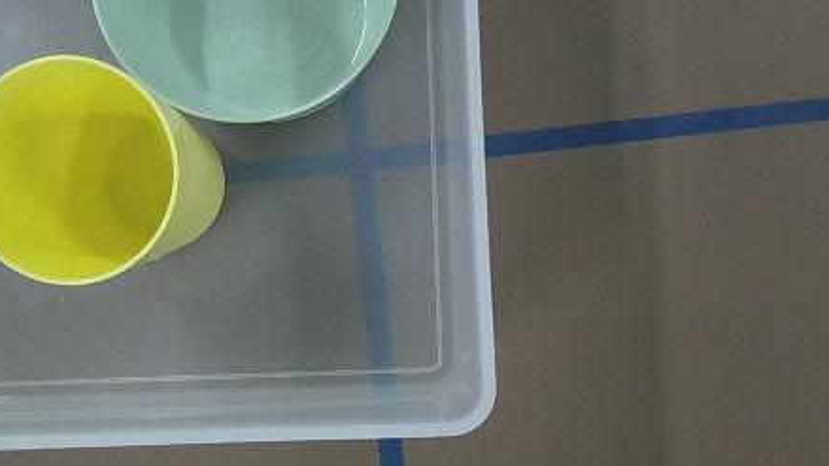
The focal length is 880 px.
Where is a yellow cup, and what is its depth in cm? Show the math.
Position in the image: (87, 178)
Edges: (14, 268), (147, 92)
Size in pixels = sqrt((147 - 14)^2 + (268 - 92)^2) = 221 px
Physical size ≈ 8.4 cm
Depth = focal length * physical size / size in pixels = 880 * 8.4 / 221 = 33.4 cm
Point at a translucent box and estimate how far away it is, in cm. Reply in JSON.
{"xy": [325, 314], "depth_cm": 37.7}
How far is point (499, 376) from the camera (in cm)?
37.8
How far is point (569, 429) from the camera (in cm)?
37.6
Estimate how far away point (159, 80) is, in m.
0.363
